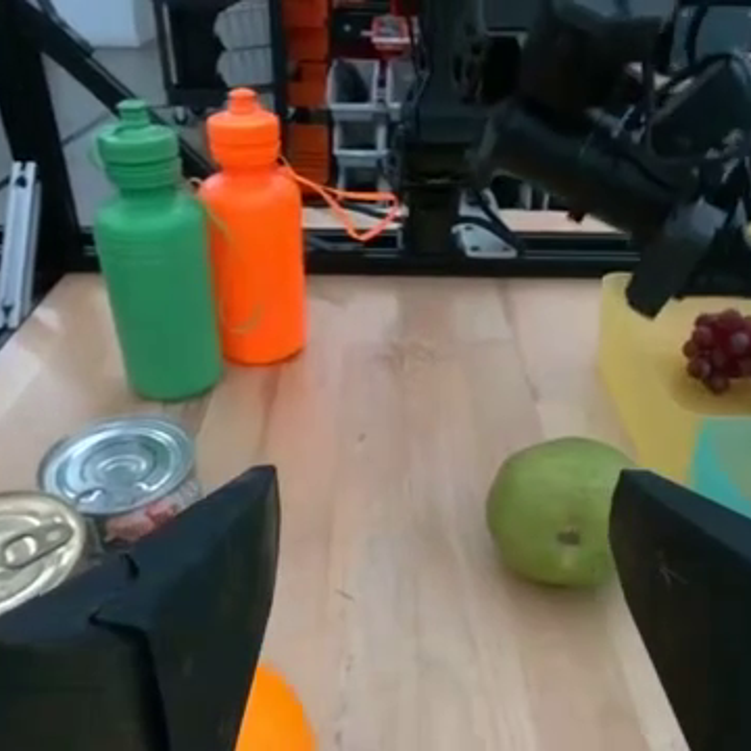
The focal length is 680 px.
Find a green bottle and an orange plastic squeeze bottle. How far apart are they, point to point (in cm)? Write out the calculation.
Green bottle: at (149, 220), depth: about 41.6 cm
Orange plastic squeeze bottle: at (251, 190), depth: about 45.6 cm
Offset across the image: about 6.3 cm
Depth offset = 45.6 - 41.6 = 4.0 cm
Straight-line distance = sqrt(offset across the image^2 + depth offset^2) = sqrt(6.3^2 + 4.0^2) = 7.5 cm
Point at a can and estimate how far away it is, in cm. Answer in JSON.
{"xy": [5, 549], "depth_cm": 31.3}
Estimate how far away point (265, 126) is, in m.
0.446
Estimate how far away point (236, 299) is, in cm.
49.1
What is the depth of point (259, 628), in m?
0.093
